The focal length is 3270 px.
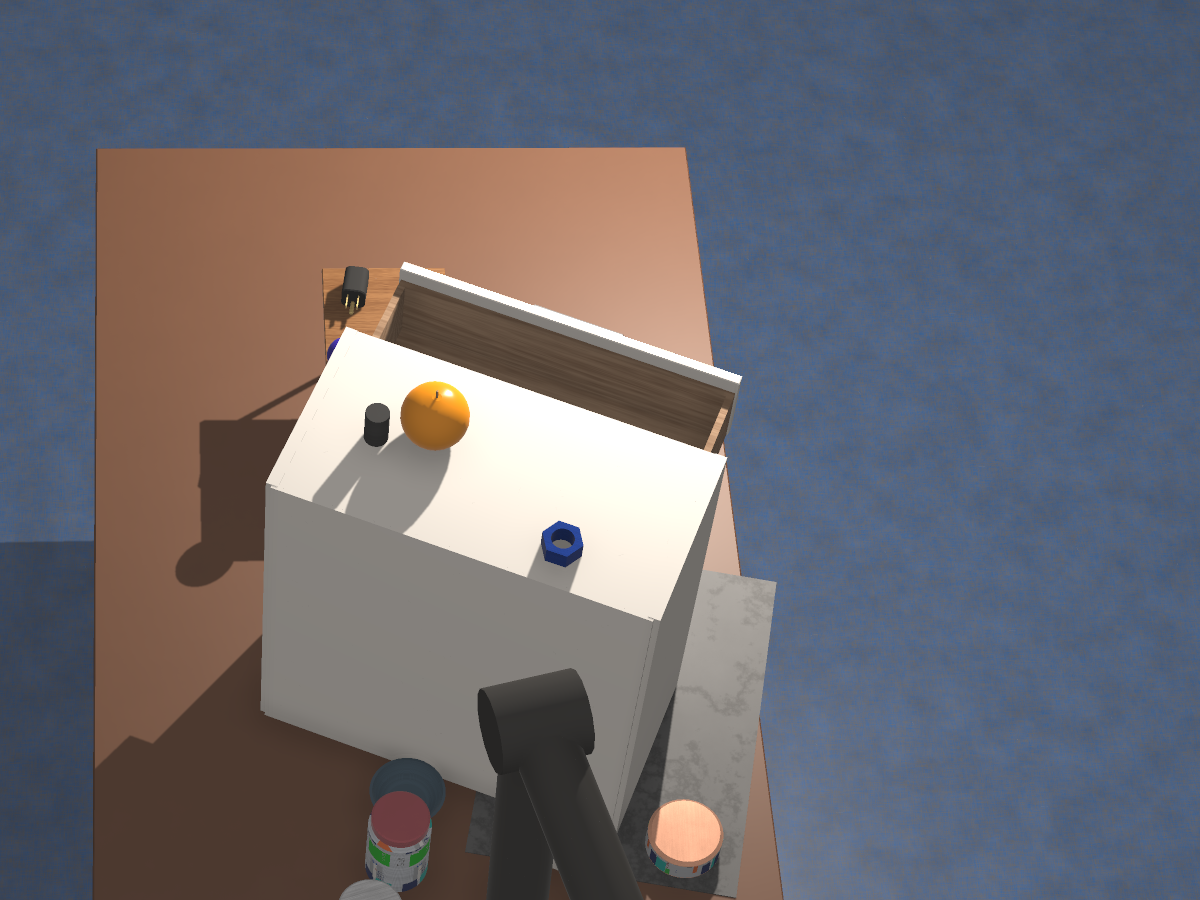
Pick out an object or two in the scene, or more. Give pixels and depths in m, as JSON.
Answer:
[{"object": "nut", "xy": [562, 534], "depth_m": 3.331}, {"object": "plug", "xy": [354, 287], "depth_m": 3.801}]

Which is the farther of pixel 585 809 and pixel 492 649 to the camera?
pixel 492 649

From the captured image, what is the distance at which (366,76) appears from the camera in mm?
5463

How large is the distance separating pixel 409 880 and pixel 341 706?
211mm

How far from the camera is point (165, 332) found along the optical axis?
4.010 meters

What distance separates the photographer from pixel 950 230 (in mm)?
5391

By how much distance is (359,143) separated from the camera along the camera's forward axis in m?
5.377

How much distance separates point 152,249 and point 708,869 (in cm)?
108.2

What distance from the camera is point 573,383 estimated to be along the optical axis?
11.745 feet

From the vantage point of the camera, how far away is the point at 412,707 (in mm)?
3585

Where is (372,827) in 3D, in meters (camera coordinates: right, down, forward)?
(-0.245, 0.406, 3.520)

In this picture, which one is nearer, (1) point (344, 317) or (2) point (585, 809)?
(2) point (585, 809)

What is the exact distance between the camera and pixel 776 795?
15.552ft

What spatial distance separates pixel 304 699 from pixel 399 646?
20.7 cm

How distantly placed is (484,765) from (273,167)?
94.3cm

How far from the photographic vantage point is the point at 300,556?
3.424m

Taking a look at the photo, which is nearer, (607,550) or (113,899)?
(607,550)

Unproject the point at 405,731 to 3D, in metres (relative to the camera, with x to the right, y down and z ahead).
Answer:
(-0.216, 0.313, 3.631)
